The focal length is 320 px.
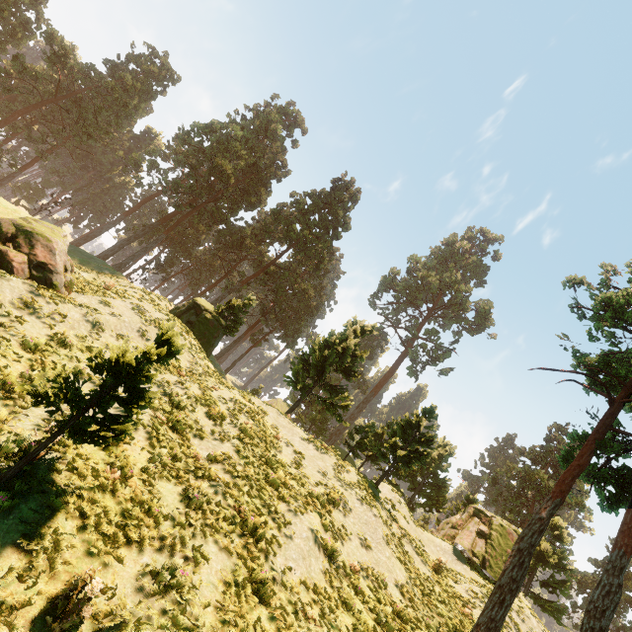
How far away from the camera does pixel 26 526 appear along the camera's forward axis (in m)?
5.06

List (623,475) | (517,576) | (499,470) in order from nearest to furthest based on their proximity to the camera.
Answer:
(517,576)
(623,475)
(499,470)

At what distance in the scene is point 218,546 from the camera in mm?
7285

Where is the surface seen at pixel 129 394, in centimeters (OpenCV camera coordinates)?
(-356, 150, 604)

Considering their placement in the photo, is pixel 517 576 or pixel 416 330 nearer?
pixel 517 576

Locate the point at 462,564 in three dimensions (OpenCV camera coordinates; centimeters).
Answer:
(923, 1563, 1989)

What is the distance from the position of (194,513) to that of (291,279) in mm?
39450

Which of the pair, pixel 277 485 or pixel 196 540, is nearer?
pixel 196 540

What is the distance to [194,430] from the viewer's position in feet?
38.1

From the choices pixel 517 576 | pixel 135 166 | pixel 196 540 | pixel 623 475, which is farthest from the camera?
pixel 135 166

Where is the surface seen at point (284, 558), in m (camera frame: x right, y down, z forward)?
(-0.84, 6.53, 8.51)

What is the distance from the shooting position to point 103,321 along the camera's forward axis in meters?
14.0

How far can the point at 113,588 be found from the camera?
527 cm

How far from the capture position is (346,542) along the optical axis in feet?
38.1

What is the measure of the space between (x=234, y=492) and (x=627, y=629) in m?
71.1

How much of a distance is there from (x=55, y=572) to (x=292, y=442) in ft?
40.3

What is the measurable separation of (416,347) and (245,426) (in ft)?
134

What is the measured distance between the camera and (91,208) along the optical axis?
6888 cm

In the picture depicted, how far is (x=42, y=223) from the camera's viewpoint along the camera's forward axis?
15.6 metres

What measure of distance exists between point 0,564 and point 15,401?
5033 millimetres

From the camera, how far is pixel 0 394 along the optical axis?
8008 mm

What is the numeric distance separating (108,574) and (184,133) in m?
53.0
